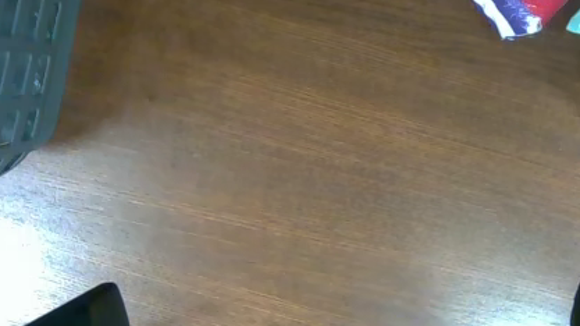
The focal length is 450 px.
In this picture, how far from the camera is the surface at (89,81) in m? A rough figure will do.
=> 0.37
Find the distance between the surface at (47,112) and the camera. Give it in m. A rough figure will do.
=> 0.36
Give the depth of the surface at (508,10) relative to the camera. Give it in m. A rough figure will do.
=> 0.28
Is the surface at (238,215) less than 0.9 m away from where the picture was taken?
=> Yep
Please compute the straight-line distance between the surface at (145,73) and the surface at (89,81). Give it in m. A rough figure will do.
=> 0.04
